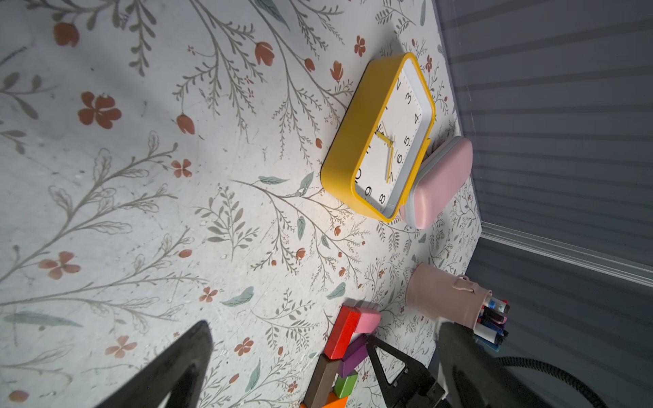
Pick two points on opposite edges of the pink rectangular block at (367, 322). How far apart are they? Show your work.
True span ≈ 3.4 cm
Edges: (367, 333), (369, 308)
Span in pixels = √((369 - 367)² + (333 - 308)²) = 25 px
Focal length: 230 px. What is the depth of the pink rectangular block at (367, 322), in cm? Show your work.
Depth = focal length × true span / span in pixels = 230 × 3.4 / 25 = 31.3 cm
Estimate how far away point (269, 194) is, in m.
0.195
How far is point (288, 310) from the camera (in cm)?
23.8
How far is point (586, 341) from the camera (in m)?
0.544
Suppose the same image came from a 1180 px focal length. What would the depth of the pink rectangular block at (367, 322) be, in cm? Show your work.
Depth = focal length × true span / span in pixels = 1180 × 3.4 / 25 = 160.5 cm
